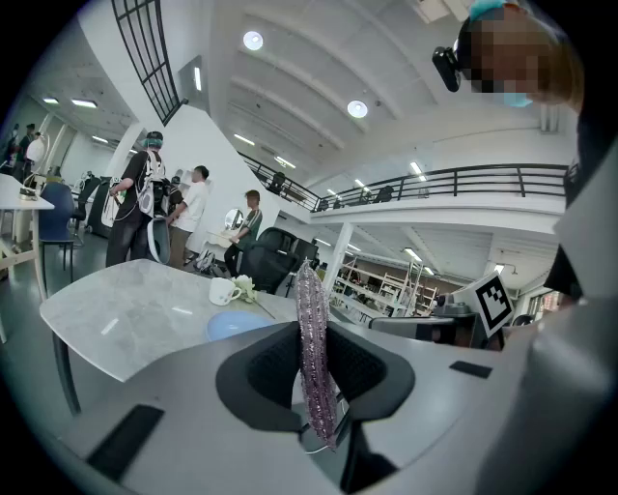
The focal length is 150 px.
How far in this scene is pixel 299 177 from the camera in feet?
18.74

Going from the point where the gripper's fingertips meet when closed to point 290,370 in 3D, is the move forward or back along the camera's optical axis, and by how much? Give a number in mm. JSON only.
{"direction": "back", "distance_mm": 28}

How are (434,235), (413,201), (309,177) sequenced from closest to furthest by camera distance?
(413,201), (434,235), (309,177)

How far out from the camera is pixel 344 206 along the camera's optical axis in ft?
15.10

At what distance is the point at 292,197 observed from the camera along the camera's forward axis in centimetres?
538.0

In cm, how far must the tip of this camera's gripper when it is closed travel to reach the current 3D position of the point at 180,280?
75.9

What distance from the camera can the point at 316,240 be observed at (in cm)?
560.3

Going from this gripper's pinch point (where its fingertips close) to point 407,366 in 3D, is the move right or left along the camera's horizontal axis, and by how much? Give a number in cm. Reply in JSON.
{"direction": "right", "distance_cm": 3.2}

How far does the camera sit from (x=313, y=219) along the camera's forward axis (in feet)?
17.55

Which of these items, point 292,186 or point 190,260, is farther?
point 292,186

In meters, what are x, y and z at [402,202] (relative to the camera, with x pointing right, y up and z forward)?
(1.736, 0.897, 2.482)

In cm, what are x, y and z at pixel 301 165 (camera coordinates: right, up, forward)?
(-41.3, 339.3, 546.2)

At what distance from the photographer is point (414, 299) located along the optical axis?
268.9cm

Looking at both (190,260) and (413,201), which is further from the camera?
(190,260)

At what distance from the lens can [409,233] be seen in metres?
3.18

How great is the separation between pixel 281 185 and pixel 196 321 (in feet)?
17.94

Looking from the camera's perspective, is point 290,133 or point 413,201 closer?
point 413,201

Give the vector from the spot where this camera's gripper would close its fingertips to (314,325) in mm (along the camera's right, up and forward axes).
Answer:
(-6, 0, -15)

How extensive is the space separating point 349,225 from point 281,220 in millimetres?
2571

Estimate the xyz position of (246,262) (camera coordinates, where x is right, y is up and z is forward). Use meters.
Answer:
(-0.478, -0.098, 1.016)

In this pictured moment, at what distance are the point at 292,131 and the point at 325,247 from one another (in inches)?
175.69

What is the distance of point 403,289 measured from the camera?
2.31m

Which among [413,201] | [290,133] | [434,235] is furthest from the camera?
[290,133]

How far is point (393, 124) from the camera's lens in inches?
117.97

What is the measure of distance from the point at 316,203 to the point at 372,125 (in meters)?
3.31

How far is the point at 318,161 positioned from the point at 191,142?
4275 millimetres

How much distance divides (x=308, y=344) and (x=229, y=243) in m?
3.76
